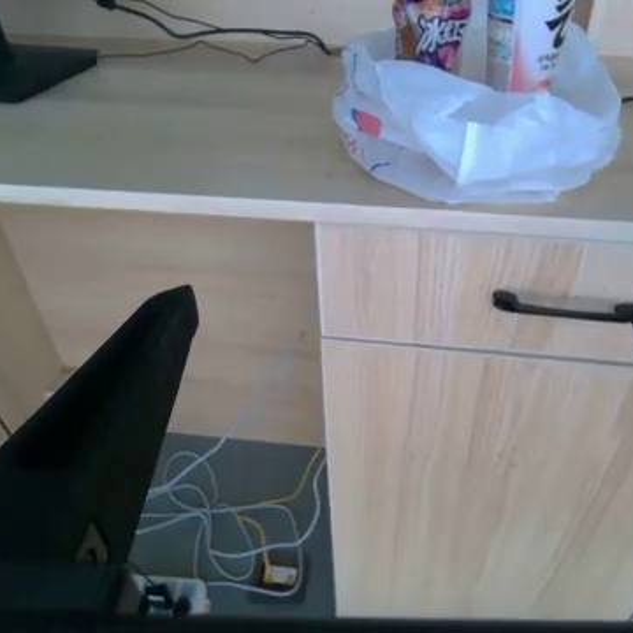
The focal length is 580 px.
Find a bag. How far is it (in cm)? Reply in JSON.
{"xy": [466, 143], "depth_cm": 37.4}
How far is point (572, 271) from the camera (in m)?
0.451
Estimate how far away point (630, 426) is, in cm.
54.9
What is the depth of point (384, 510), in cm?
68.2
